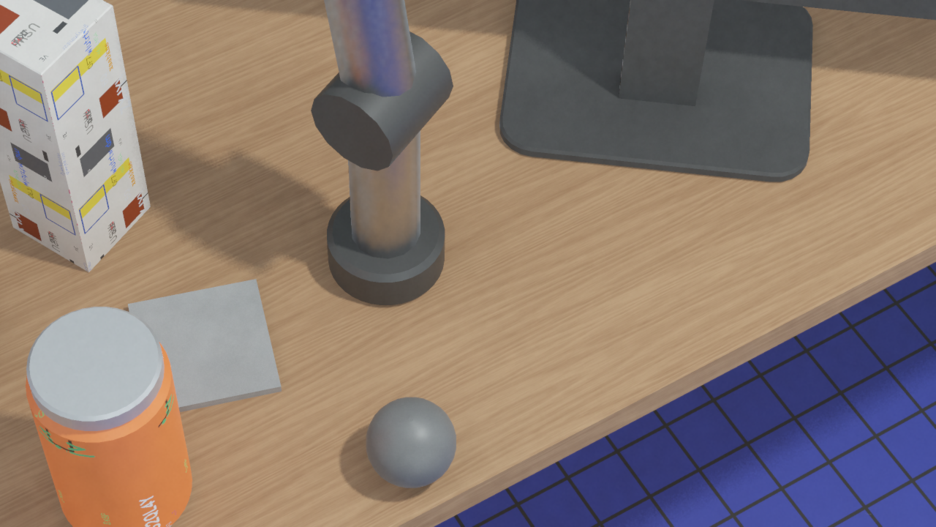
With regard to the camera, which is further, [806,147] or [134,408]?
[806,147]

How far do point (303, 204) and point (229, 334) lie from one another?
120mm

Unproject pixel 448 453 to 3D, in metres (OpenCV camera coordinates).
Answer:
(-0.012, 0.117, 1.235)

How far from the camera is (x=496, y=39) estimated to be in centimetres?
147.8

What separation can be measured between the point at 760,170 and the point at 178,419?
46.1cm

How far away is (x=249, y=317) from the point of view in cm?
132.7

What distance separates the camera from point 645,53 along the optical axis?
4.566ft

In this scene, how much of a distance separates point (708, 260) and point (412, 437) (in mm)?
269

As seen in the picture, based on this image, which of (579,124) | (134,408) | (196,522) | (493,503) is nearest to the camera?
(134,408)

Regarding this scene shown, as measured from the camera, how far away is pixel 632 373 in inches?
51.79

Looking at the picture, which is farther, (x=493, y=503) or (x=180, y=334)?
(x=493, y=503)

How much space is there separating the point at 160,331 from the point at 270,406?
0.301ft

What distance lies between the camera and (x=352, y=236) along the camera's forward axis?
4.365 feet

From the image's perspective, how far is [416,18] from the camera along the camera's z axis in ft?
4.880

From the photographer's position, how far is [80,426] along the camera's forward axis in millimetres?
1118

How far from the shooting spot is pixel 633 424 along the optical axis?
6.725 feet

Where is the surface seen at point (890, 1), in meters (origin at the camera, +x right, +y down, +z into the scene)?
(0.287, -0.177, 1.359)
